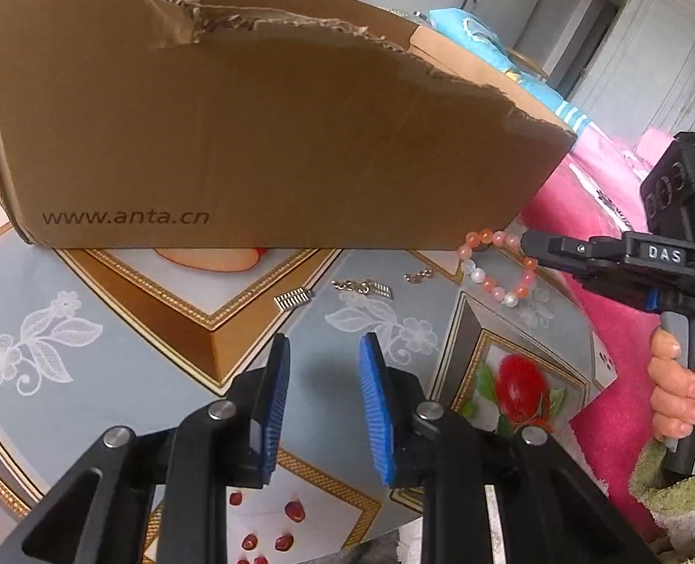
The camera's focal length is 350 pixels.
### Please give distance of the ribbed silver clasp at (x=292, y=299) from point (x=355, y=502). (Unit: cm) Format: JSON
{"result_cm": 9.1}

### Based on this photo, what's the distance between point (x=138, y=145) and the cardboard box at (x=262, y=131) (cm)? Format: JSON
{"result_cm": 4.5}

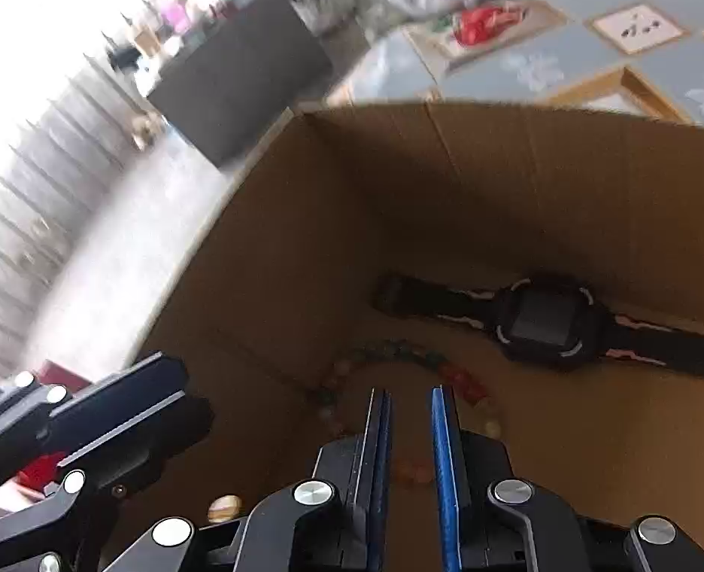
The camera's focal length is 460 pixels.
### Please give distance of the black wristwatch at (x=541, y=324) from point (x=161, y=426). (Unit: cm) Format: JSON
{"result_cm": 15.9}

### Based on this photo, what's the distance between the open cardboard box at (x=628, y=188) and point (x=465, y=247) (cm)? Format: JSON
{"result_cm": 10.3}

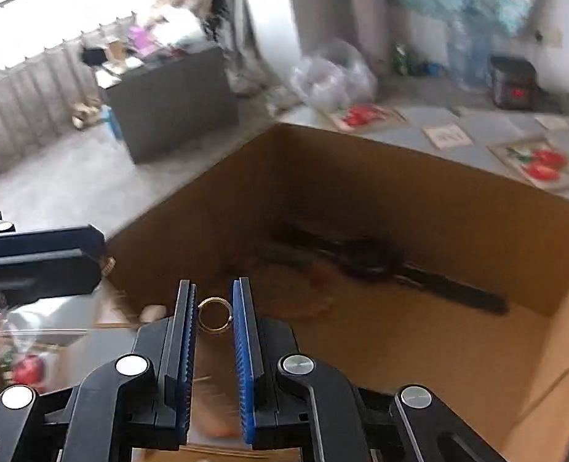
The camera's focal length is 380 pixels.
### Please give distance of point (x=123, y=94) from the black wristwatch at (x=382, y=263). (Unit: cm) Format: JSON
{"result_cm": 144.0}

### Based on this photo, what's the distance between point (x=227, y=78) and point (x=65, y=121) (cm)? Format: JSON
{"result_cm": 132.5}

